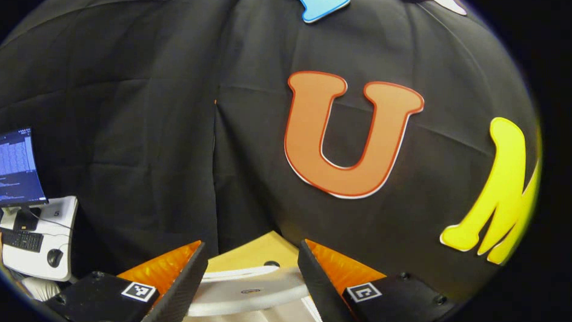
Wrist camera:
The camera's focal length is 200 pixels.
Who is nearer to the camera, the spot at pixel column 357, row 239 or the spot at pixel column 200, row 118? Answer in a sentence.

Pretty sure it's the spot at pixel column 357, row 239.

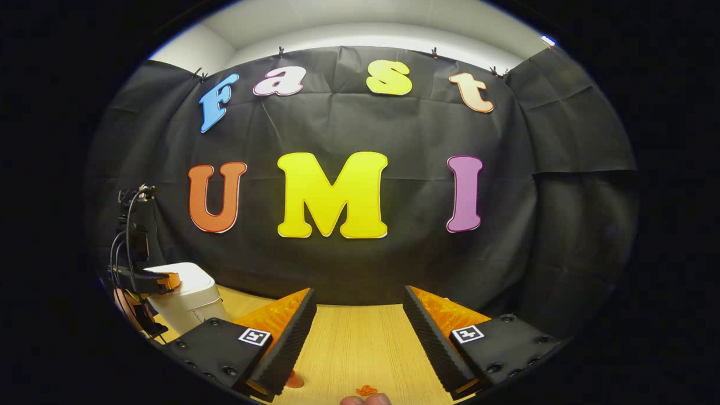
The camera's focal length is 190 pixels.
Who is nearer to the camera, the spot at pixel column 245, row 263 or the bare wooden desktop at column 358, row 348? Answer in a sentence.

Pretty sure it's the bare wooden desktop at column 358, row 348.

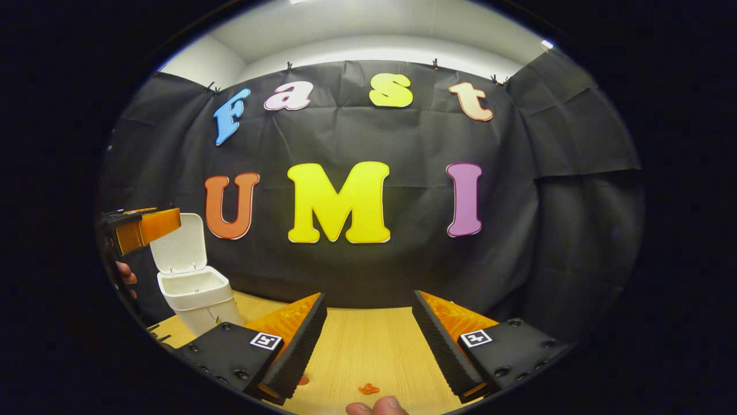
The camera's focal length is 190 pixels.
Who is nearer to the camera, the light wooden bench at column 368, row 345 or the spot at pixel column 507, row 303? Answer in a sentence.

Pretty sure it's the light wooden bench at column 368, row 345.

